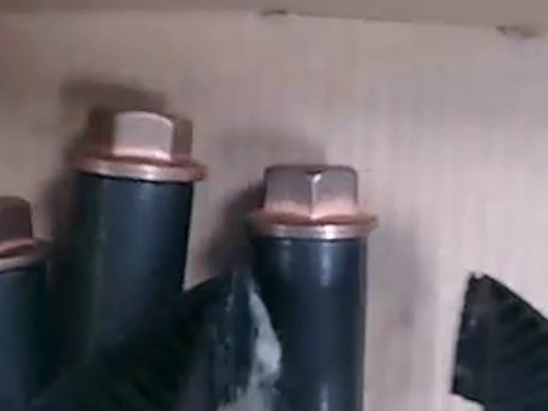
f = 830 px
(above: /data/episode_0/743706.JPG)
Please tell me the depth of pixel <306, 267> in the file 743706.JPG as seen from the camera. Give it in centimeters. About 12.0 centimeters
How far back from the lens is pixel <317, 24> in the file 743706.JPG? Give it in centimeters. About 12.7 centimeters
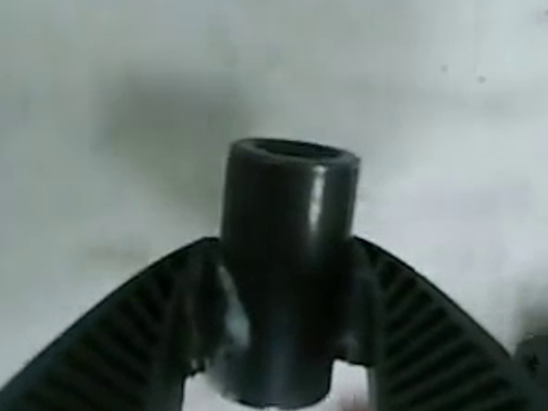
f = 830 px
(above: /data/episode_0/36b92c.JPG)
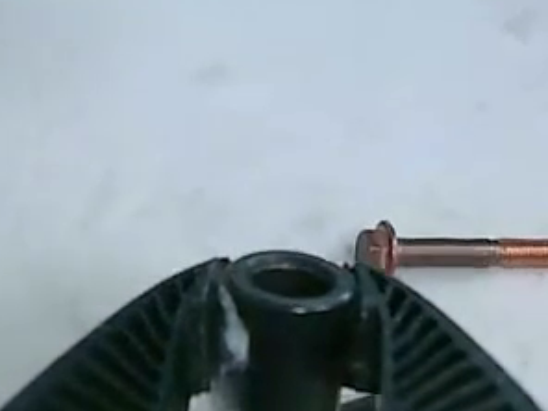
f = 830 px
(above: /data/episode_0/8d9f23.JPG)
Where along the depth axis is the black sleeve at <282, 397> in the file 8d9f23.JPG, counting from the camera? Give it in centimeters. About 11.4 centimeters
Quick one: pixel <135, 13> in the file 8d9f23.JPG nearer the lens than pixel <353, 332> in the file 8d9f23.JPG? No
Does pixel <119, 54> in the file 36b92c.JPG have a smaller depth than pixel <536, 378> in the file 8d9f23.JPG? Yes
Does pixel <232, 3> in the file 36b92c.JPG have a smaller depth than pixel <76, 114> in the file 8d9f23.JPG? Yes
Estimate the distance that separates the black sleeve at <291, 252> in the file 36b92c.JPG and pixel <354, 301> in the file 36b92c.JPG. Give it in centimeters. About 1.2 centimeters
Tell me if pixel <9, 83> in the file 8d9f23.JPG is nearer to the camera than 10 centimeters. No
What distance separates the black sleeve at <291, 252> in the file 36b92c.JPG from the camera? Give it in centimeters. About 11.7 centimeters
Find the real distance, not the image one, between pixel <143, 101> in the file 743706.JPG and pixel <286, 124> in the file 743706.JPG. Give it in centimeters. About 2.2 centimeters
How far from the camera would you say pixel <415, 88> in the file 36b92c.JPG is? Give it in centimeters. About 12.7 centimeters
